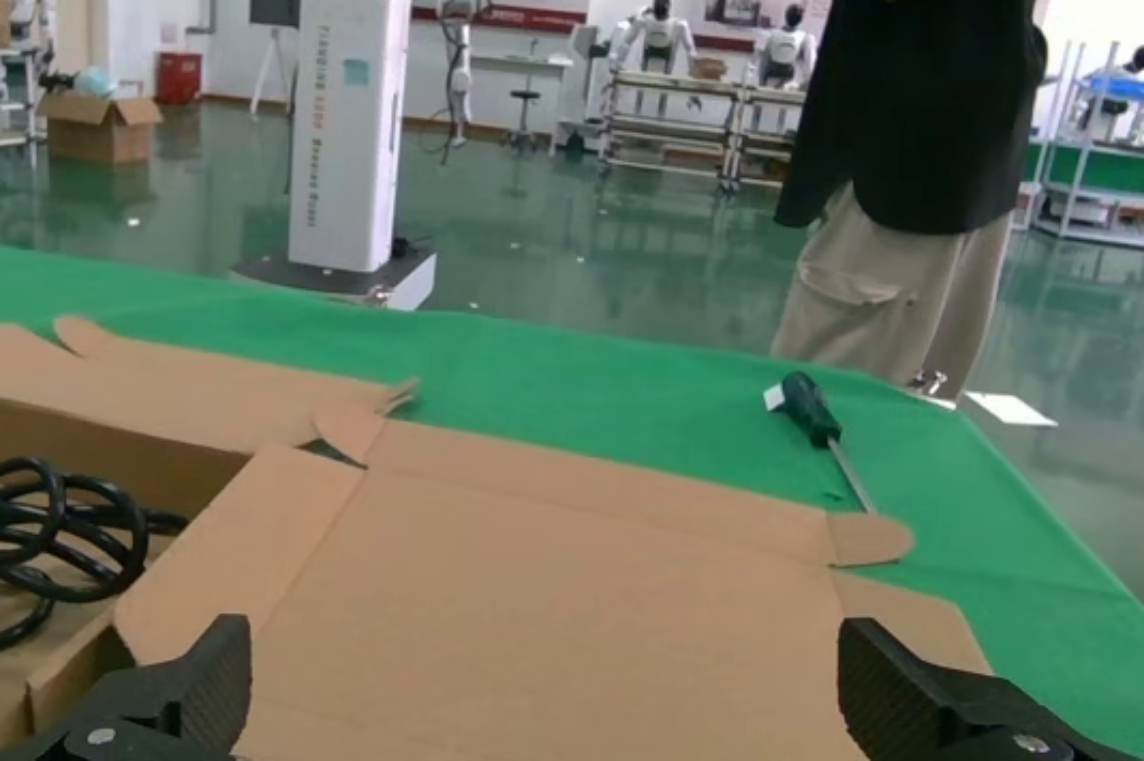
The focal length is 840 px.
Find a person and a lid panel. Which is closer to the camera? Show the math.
Person: pixel (937, 71), depth ≈ 118.3 cm
Lid panel: pixel (542, 593), depth ≈ 36.4 cm
Comparison: 36.4 < 118.3
Closer to the camera: lid panel
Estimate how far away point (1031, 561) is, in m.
0.509
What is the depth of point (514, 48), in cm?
628.7
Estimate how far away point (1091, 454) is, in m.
2.466
